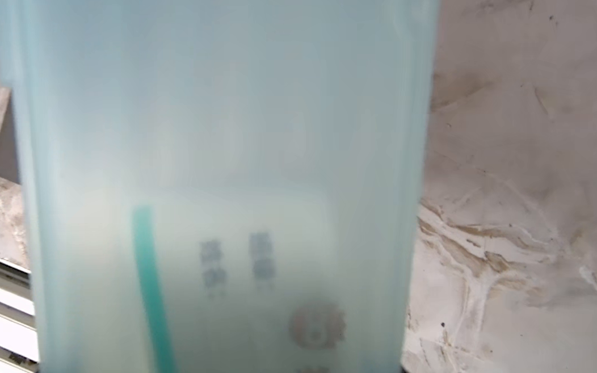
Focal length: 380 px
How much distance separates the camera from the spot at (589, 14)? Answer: Approximately 26 cm
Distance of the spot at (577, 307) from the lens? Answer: Approximately 28 cm
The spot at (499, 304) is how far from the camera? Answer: Approximately 28 cm
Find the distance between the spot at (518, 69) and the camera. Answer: Approximately 26 cm
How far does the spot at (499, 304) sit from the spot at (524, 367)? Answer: Approximately 4 cm
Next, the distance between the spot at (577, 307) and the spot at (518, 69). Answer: Approximately 14 cm
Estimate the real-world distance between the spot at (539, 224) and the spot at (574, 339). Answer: Approximately 7 cm
